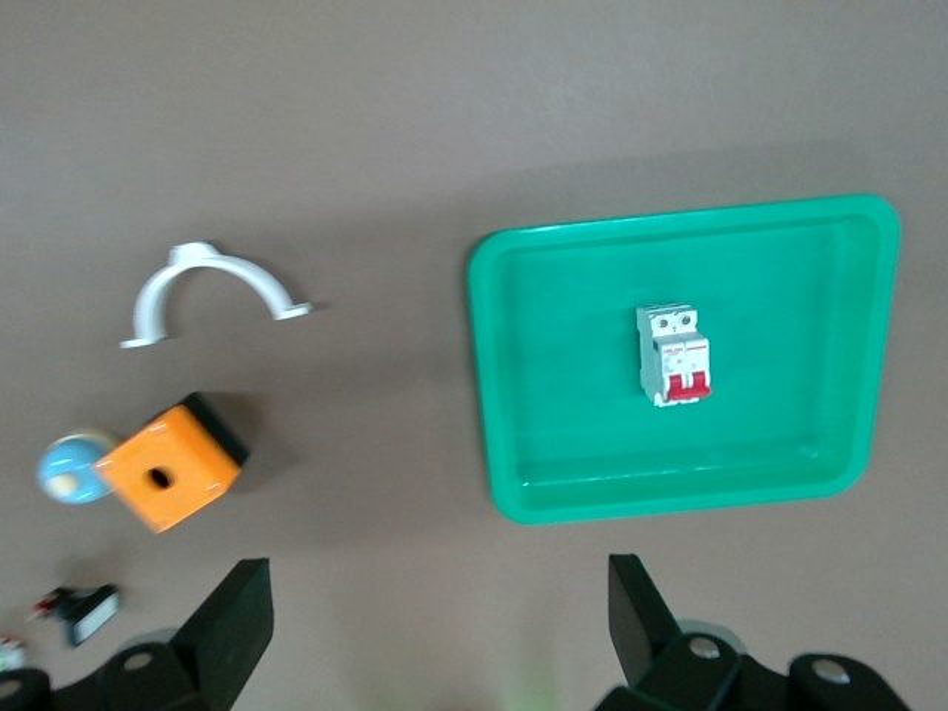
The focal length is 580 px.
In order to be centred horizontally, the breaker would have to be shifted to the left.
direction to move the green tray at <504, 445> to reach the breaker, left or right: right
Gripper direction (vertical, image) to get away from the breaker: down.
